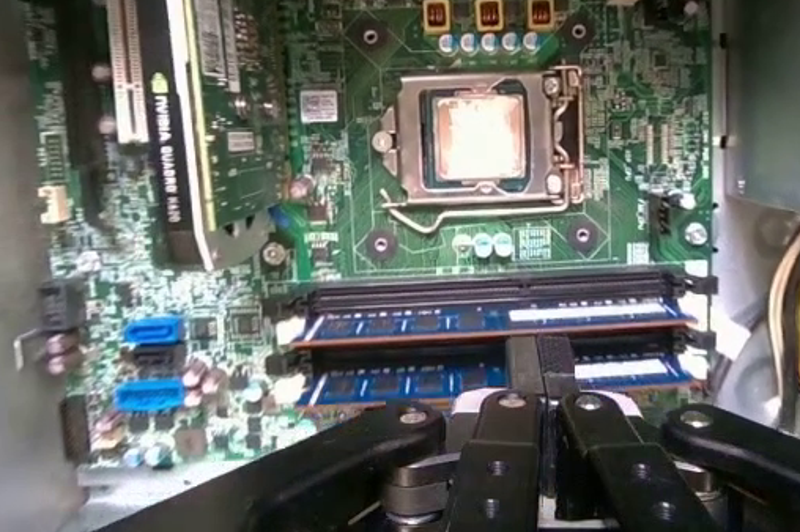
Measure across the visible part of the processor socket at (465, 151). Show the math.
Real size ≈ 7.3 cm
Edges: (382, 156), (582, 144)
Size in the image = √((582 - 382)² + (156 - 144)²) = 200 px
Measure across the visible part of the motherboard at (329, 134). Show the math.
Real size ≈ 24.3 cm
Edges: (36, 137), (707, 131)
Size in the image = √((707 - 36)² + (137 - 131)²) = 671 px
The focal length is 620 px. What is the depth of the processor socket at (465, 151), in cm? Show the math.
Depth = focal length · real size / size in the image = 620 · 7.3 / 200 = 22.6 cm
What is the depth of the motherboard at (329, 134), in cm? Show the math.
Depth = focal length · real size / size in the image = 620 · 24.3 / 671 = 22.5 cm
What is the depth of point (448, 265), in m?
0.231
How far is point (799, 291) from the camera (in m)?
0.239
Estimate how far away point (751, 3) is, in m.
0.216
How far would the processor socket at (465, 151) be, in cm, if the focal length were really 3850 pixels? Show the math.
Depth = focal length · real size / size in the image = 3850 · 7.3 / 200 = 140.5 cm
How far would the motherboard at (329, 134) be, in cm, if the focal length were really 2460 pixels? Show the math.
Depth = focal length · real size / size in the image = 2460 · 24.3 / 671 = 89.1 cm
